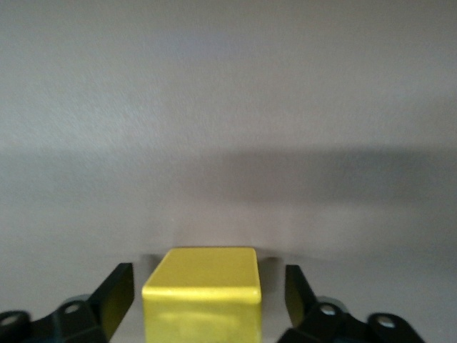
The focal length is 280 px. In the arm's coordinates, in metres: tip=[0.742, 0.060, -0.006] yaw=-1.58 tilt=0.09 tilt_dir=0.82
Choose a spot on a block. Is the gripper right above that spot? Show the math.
Block: at (202, 296)
Where the gripper would land: (212, 273)
Gap right in the image ≈ 0.003 m
Gap up in the image ≈ 0.012 m (measured in the arm's xy plane; from this camera angle, the point appears below the landing spot)
Image right, in the arm's axes = (cos(yaw), sin(yaw)) = (cos(-1.58), sin(-1.58)) = (-0.009, -1.000)
Image up, in the arm's axes = (-sin(yaw), cos(yaw)) = (1.000, -0.009)
Move = gap right * image right + gap up * image up = 0.003 * (-0.009, -1.000) + 0.012 * (1.000, -0.009) = (0.012, -0.003) m
Target = tip + move = (0.742, 0.060) + (0.012, -0.003) = (0.754, 0.057) m
Distance to move = sqrt(0.012^2 + (-0.003)^2) = 0.012 m
Lined up (within 0.02 m)? 0.012 < 0.02, so yes
